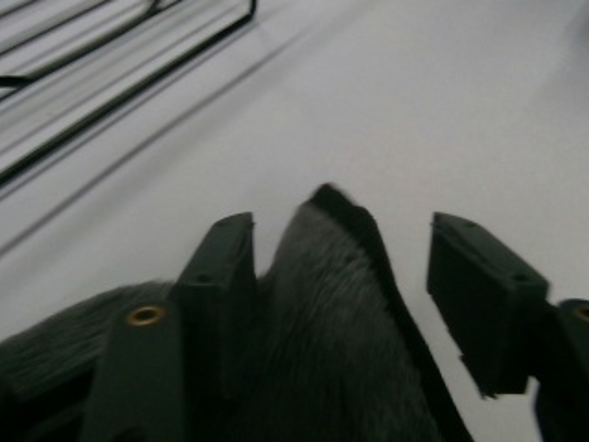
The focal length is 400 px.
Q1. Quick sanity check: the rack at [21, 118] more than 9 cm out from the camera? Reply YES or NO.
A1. YES

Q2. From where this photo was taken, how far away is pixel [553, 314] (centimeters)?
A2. Somewhere near 6.7 cm.

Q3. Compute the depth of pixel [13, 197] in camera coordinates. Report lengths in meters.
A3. Close to 0.156 m.

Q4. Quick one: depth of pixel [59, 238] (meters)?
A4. 0.151 m, roughly.

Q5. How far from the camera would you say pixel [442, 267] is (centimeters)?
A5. Maybe 9.3 cm.

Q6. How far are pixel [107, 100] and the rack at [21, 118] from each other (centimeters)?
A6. They're about 3.6 cm apart.

